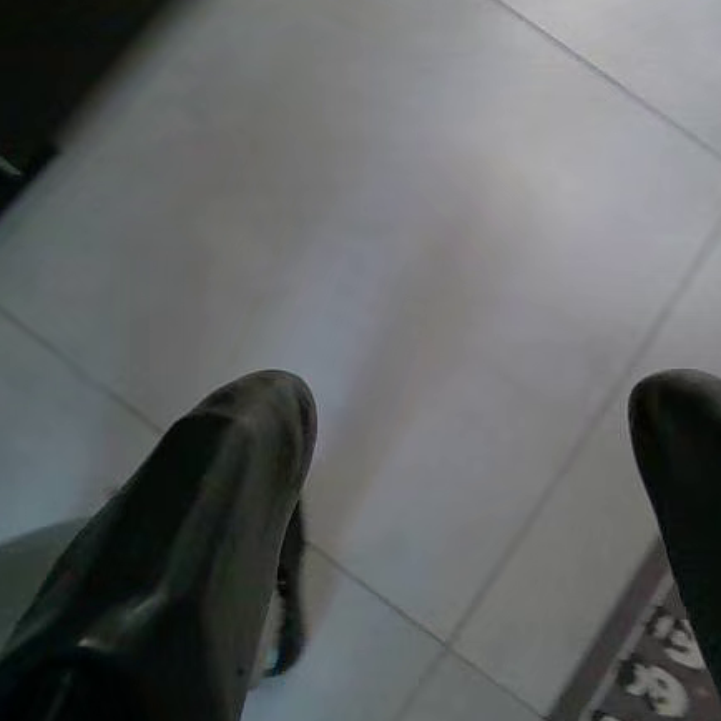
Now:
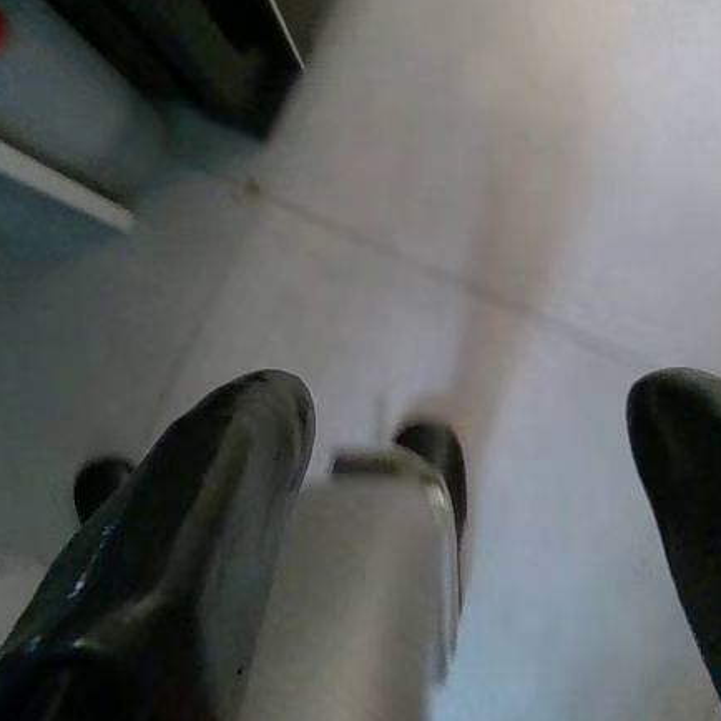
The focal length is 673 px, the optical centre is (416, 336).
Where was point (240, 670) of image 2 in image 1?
on the gripper
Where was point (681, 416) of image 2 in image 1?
on the gripper
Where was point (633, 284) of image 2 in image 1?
hidden
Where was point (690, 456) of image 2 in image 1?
on the gripper
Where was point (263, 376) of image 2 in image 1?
on the gripper
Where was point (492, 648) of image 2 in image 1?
out of view
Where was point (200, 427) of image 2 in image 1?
on the gripper
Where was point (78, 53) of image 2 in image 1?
out of view
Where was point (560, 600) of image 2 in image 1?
out of view
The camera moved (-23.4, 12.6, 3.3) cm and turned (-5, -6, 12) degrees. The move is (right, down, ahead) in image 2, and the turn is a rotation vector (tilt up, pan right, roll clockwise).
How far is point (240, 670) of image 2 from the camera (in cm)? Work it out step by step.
Same point in image 1: it moves with the camera, so can't triangulate
Depth by eye: about 7.2 cm
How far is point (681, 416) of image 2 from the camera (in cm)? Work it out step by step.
Same point in image 1: it moves with the camera, so can't triangulate
Depth by eye: about 8.7 cm
